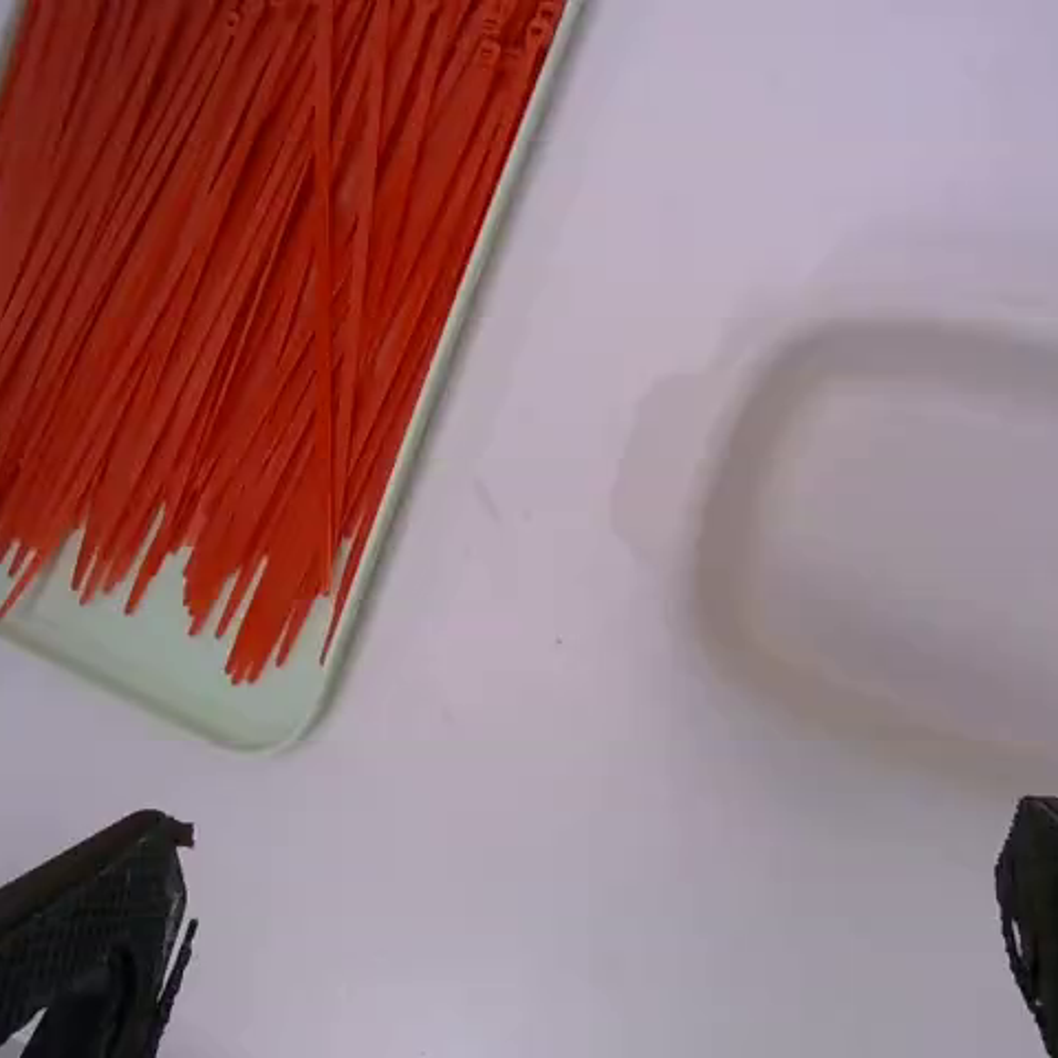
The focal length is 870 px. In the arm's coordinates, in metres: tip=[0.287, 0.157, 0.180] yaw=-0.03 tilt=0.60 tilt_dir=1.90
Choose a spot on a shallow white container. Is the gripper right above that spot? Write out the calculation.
Shallow white container: pixel (1008, 530)
Spot straight below the gripper: (743, 701)
Gap right in the picture ≈ 0.088 m
Gap up in the picture ≈ 0.057 m
Picture right, in the arm's axes = (cos(yaw), sin(yaw)) = (cos(-0.03), sin(-0.03)) = (1.000, -0.030)
Picture up, in the arm's axes = (-sin(yaw), cos(yaw)) = (0.030, 1.000)
Move = gap right · picture right + gap up · picture up = 0.088 · (1.000, -0.030) + 0.057 · (0.030, 1.000) = (0.090, 0.054) m
Target = tip + move = (0.287, 0.157) + (0.090, 0.054) = (0.377, 0.211) m
Length of the move = √(0.090² + 0.054²) = 0.105 m
Lined up (within 0.02 m)? 0.105 ≥ 0.02, so no
